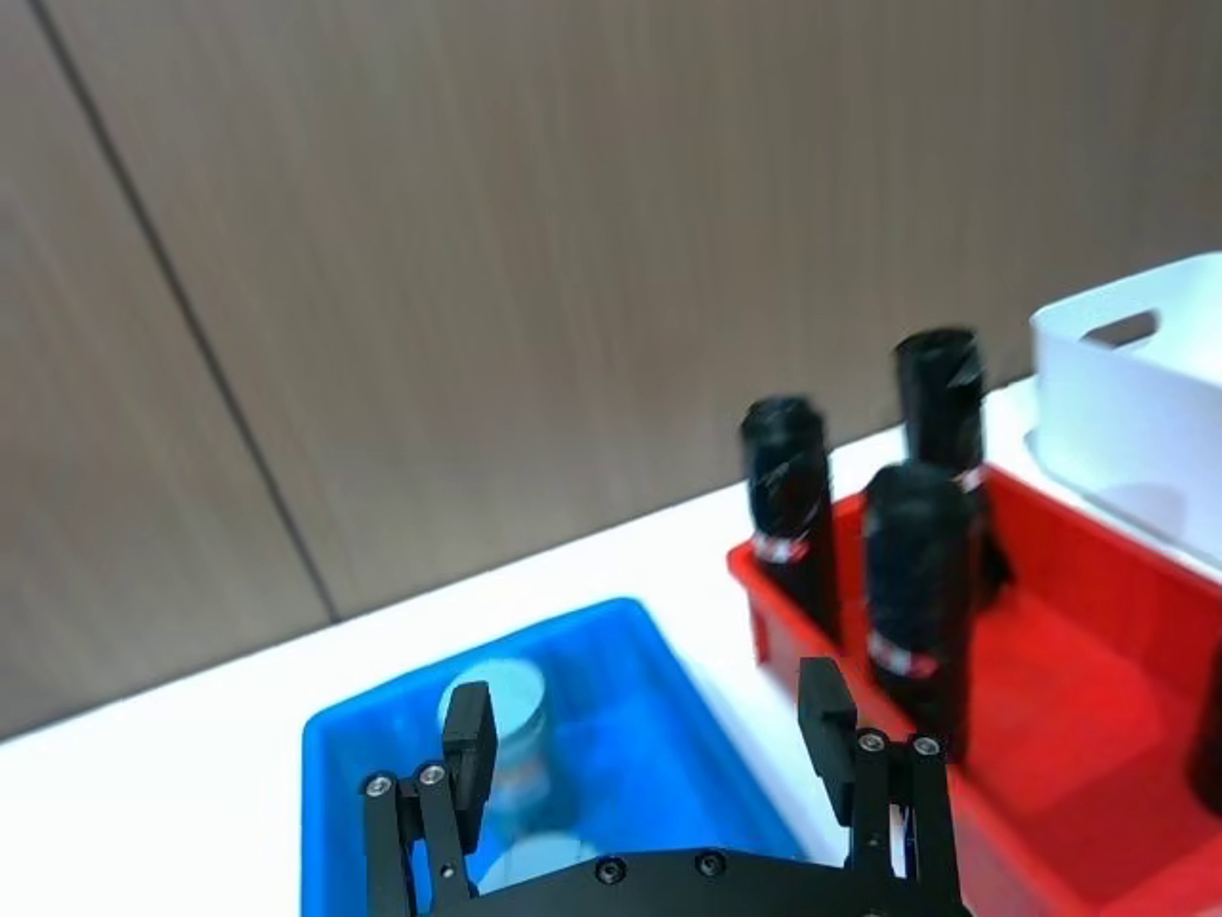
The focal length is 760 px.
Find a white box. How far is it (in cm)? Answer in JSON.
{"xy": [1131, 409], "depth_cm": 44.8}
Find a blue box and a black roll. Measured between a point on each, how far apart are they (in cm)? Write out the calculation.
Blue box: pixel (642, 749), depth ≈ 38.7 cm
Black roll: pixel (783, 428), depth ≈ 34.8 cm
Difference across the image ≈ 17.6 cm
Depth difference = 38.7 - 34.8 = 3.9 cm
Distance = √(difference across the image² + depth difference²) = √(17.6² + 3.9²) = 18.0 cm
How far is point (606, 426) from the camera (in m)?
0.545
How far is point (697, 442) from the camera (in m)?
0.578
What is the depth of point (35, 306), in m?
0.394
